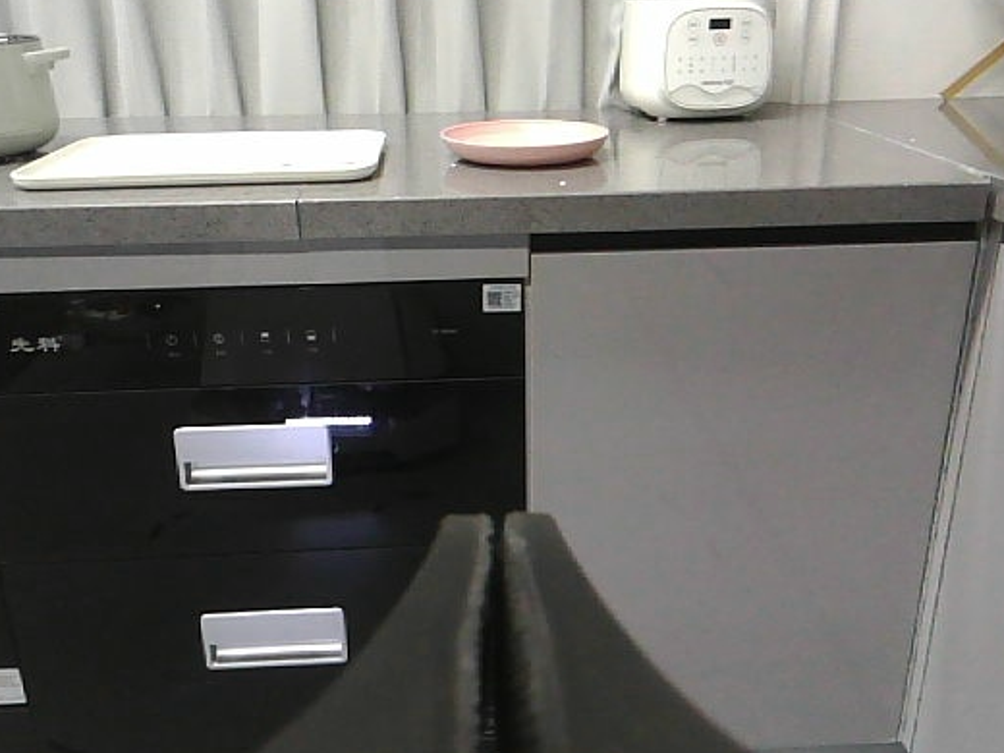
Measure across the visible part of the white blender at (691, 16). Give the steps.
Real size ≈ 20.4 cm
Edge pixels: (624, 16), (773, 16)
Size in pixels = 773 − 624 = 149 px
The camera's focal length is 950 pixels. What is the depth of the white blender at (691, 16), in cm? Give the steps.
Depth = focal length × real size ÷ size in pixels = 950 × 20.4 ÷ 149 = 130.1 cm
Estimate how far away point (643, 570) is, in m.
1.103
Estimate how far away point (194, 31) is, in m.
1.476
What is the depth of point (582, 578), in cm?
9.7
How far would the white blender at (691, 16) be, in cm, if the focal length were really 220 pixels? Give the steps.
Depth = focal length × real size ÷ size in pixels = 220 × 20.4 ÷ 149 = 30.1 cm
